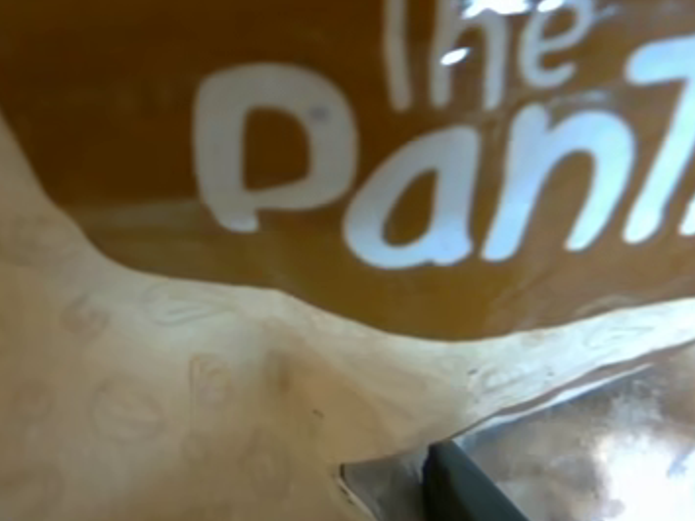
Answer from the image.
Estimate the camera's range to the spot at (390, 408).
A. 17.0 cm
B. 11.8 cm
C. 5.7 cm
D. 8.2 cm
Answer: D
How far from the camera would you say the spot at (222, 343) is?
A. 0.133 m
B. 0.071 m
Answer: B
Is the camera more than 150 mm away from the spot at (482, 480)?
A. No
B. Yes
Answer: A
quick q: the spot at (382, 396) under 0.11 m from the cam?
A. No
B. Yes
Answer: B
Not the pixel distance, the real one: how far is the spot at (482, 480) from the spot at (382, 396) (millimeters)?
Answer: 16 mm
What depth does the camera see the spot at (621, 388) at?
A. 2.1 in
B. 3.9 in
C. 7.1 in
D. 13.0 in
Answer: B
